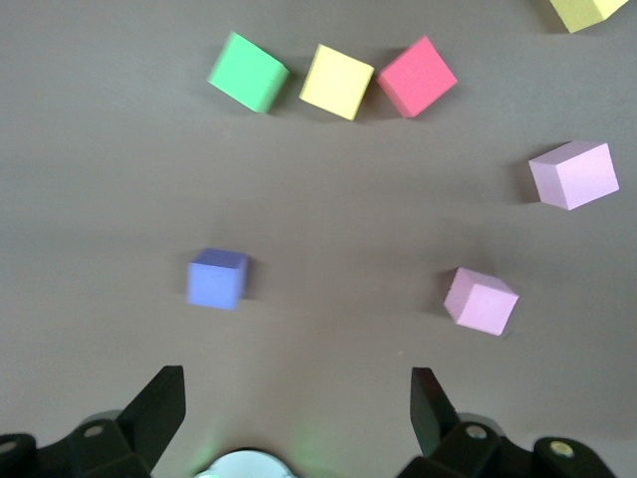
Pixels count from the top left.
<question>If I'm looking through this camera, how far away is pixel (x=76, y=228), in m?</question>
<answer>~0.545 m</answer>
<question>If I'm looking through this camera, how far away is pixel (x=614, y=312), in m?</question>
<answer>~0.561 m</answer>
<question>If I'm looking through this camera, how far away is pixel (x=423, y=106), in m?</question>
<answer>~0.429 m</answer>
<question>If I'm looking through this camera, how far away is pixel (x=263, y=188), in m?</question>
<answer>~0.521 m</answer>
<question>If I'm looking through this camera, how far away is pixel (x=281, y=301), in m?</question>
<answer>~0.569 m</answer>
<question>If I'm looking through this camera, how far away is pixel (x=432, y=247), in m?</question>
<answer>~0.538 m</answer>
